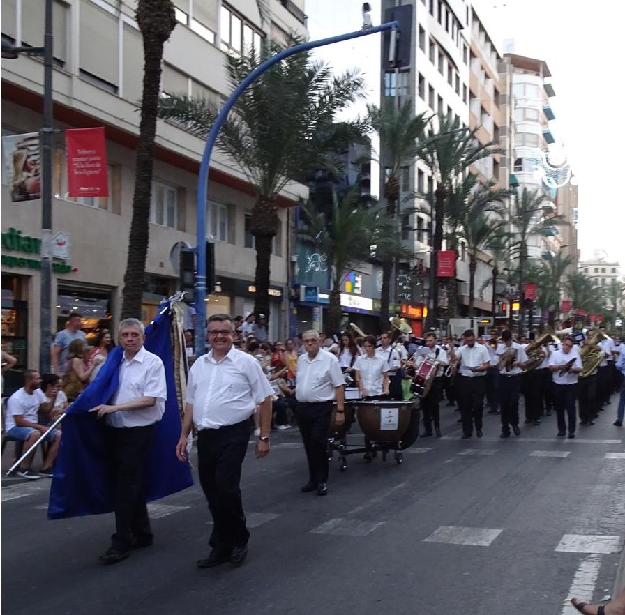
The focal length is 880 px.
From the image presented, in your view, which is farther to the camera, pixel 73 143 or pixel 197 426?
pixel 73 143

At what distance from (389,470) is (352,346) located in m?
5.74

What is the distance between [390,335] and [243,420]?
12107 millimetres

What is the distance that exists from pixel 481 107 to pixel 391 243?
43383mm

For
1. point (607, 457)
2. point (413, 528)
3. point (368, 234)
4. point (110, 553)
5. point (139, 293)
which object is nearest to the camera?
point (110, 553)

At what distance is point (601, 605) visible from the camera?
4.58 m

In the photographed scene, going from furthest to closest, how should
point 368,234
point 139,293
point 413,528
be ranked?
point 368,234 → point 139,293 → point 413,528

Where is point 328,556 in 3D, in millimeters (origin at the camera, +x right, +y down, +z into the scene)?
(120, 1911, 6746)

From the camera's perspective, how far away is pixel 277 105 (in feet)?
73.4

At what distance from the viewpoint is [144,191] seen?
17.0 m

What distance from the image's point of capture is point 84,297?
22719 millimetres

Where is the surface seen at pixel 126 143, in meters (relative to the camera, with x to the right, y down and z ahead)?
(-5.05, -4.44, 23.89)

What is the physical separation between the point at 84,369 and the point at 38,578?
7237 mm

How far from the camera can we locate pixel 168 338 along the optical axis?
25.2 feet

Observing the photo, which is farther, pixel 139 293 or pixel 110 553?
pixel 139 293

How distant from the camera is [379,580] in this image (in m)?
6.06

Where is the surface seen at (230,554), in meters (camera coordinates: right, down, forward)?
(-0.61, 1.85, 6.59)

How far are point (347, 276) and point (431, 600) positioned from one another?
36188 millimetres

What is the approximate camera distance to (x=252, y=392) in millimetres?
6734

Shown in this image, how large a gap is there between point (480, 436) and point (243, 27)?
20439mm

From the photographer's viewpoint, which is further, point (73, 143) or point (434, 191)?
point (434, 191)

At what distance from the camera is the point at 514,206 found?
6719 centimetres

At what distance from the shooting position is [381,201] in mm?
39562
